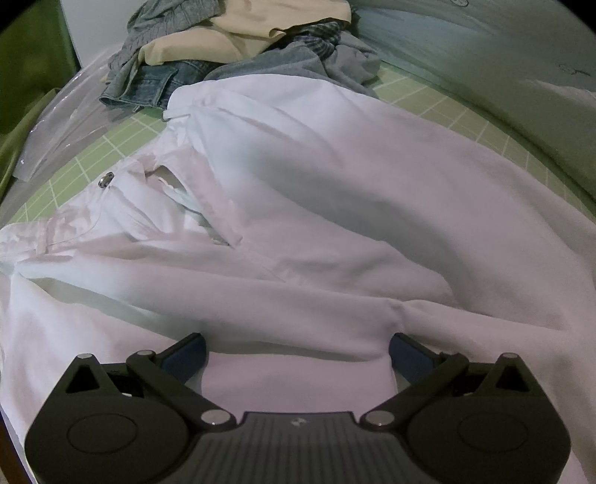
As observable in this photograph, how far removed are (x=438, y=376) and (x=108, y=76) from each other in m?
0.498

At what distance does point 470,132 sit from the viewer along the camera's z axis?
0.278 metres

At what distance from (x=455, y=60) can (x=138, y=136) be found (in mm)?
459

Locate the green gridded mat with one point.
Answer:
[93, 149]

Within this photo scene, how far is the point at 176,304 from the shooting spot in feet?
0.410

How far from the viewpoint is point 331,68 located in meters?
0.263

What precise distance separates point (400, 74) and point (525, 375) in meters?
0.470

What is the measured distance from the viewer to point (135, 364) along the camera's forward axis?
8.1 cm

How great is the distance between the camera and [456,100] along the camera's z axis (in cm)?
32.4

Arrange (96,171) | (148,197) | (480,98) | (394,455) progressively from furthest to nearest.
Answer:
(480,98) > (96,171) > (148,197) > (394,455)

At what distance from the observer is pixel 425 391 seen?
7.0 cm

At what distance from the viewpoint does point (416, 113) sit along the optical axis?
287mm

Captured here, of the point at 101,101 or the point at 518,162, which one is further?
the point at 101,101

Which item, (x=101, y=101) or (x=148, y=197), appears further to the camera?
(x=101, y=101)

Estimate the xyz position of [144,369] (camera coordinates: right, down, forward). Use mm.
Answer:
(-51, 33, 79)

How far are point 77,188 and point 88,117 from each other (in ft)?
0.666

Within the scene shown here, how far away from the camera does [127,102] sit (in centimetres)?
29.1

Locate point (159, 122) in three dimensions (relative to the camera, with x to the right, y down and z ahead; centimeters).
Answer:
(-16.4, -17.7, 27.2)

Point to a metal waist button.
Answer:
(106, 181)
